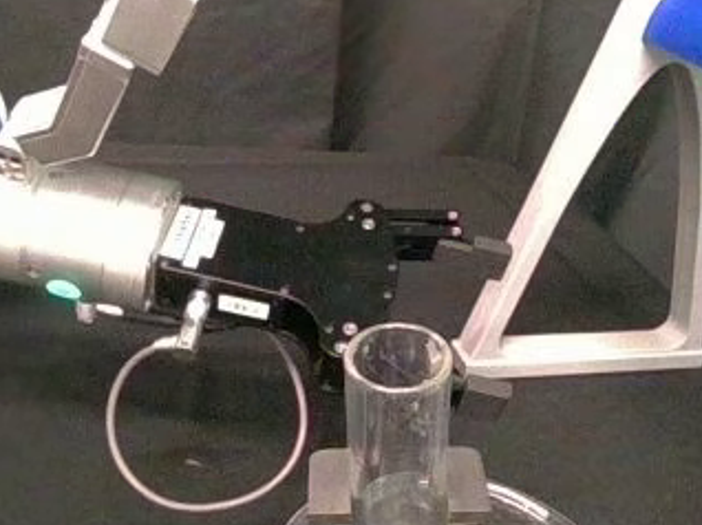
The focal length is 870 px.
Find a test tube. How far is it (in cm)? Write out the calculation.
Pixel: (398, 362)
Edges: (352, 488), (447, 488)
Apparent span = 447 - 352 = 95 px
Real span ≈ 1.4 cm
Distance = focal length × real span / apparent span = 870 × 1.4 / 95 = 12.8 cm
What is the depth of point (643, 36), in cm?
44.4
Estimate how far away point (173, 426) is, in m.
0.438
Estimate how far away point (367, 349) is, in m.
0.131
